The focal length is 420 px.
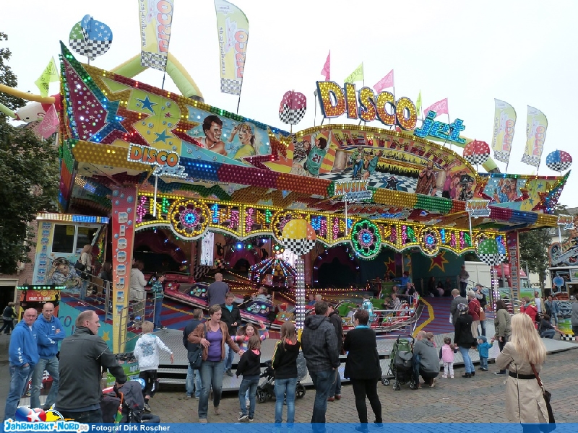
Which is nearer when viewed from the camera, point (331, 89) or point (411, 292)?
point (331, 89)

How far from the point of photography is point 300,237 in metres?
11.1

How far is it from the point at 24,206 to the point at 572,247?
24.2 metres

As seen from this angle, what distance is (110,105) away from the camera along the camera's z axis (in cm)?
916

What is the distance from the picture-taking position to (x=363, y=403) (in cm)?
531

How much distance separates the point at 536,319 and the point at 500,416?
10.4 m

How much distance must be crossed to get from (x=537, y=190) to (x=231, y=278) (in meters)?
13.4

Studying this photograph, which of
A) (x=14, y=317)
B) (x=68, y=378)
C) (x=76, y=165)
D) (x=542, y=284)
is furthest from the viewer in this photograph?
(x=542, y=284)

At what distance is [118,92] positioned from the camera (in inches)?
362

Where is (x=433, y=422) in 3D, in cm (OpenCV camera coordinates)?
(199, 283, 580)

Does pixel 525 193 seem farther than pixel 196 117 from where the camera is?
Yes

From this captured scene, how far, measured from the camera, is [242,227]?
11539mm

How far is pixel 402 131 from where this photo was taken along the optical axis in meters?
15.0

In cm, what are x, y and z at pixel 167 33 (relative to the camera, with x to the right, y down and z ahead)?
(-277, -416, 962)

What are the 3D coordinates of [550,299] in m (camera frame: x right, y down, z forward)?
(9.90, 3.13, 16.00)

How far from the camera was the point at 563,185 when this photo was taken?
17297 millimetres

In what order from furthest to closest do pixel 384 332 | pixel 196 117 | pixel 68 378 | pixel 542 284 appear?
pixel 542 284 → pixel 384 332 → pixel 196 117 → pixel 68 378

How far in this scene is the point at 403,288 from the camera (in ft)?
62.4

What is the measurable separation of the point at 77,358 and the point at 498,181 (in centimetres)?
1694

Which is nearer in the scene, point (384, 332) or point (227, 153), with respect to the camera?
point (227, 153)

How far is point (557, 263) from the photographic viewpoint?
835 inches

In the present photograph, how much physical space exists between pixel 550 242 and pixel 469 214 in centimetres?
2263

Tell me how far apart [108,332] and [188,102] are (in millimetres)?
5459
